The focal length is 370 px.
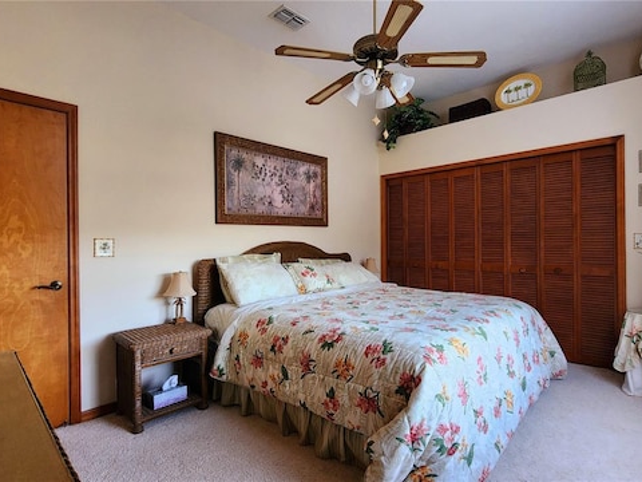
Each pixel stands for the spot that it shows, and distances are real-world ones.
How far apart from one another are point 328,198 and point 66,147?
8.18ft

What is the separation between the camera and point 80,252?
7.99 feet

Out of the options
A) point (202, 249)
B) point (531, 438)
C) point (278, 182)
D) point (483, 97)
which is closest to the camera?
point (531, 438)

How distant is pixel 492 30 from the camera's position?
3.18m

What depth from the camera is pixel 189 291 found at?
8.82 feet

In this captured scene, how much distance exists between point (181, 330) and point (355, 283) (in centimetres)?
167

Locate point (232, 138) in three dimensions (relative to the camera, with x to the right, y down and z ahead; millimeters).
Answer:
(-776, -896, 3224)

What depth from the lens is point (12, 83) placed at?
2.21 metres

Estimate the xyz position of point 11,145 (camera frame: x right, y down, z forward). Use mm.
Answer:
(-1850, -572, 2219)

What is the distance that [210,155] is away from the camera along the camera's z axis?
10.2 ft

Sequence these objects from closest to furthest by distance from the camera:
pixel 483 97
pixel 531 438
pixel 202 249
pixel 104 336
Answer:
pixel 531 438, pixel 104 336, pixel 202 249, pixel 483 97

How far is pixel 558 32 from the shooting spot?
10.6 ft

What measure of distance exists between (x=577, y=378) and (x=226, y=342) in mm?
2863

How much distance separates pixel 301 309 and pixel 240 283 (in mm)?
602

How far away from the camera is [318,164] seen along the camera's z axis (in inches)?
160

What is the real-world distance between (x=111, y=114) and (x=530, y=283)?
398 cm

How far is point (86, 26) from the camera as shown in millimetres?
2473

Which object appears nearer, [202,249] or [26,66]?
[26,66]

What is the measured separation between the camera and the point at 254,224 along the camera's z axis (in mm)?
3429

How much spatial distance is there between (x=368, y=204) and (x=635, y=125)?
2.67 m

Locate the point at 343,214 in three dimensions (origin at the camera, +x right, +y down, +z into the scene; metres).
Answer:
(0.27, -0.31, 4.38)

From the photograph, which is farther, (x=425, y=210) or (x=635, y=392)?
(x=425, y=210)
